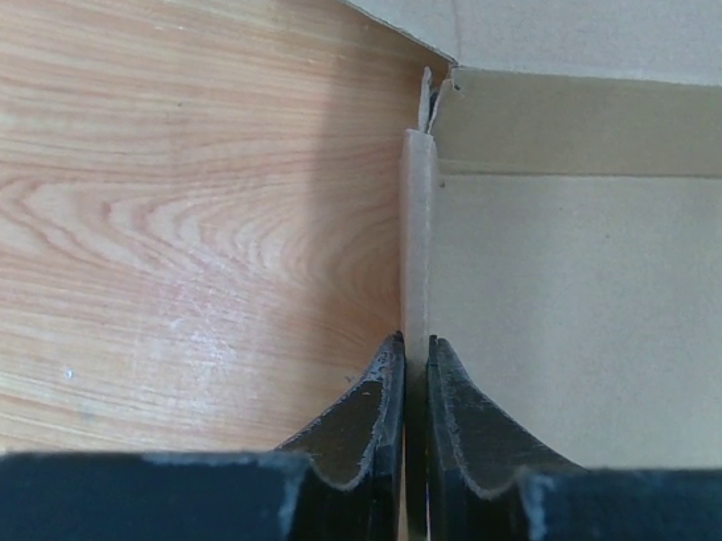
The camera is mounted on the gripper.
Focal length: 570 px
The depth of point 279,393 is 18.2 centimeters.
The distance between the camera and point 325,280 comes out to 18.3 centimeters.
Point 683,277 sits 19.8 centimeters from the camera.
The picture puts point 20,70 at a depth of 17.5 centimeters.
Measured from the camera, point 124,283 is 17.8 centimeters away.
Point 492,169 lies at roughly 18.9 centimeters from the camera.
